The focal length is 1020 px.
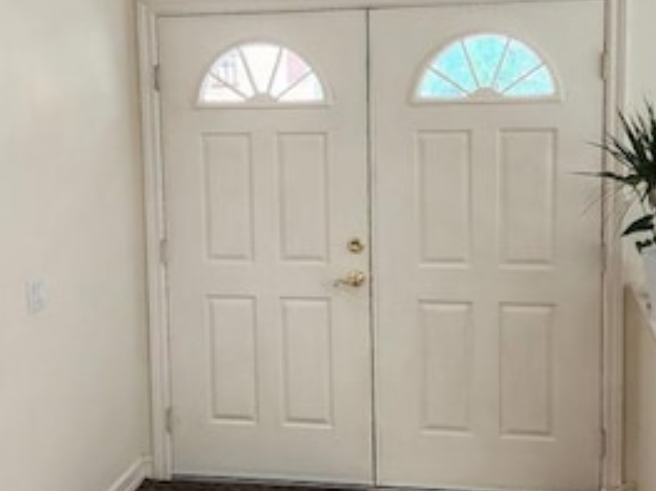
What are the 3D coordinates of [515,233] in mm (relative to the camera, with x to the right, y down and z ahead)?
(713, -51, 3922)

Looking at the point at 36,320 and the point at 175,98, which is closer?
the point at 36,320

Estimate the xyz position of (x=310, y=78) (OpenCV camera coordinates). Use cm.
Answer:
(-7, -66, 399)

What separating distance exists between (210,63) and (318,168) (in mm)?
604

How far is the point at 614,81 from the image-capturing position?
3757mm

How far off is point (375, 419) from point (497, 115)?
1310 mm

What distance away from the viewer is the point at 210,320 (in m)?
4.24

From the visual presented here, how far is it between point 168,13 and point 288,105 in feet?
2.01

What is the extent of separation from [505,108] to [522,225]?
0.45 metres

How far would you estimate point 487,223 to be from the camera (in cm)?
394

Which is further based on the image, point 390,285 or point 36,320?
point 390,285

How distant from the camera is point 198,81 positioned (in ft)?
13.4

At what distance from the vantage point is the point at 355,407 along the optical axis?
416 cm

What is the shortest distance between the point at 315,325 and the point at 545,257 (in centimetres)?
95

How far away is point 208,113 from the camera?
409 centimetres

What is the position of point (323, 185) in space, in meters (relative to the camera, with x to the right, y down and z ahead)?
(-0.02, -0.24, 4.05)

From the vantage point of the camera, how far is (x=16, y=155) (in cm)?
319

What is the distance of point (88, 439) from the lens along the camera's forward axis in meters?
3.76

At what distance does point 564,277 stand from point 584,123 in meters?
0.59

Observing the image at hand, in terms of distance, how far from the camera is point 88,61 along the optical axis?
12.2 feet
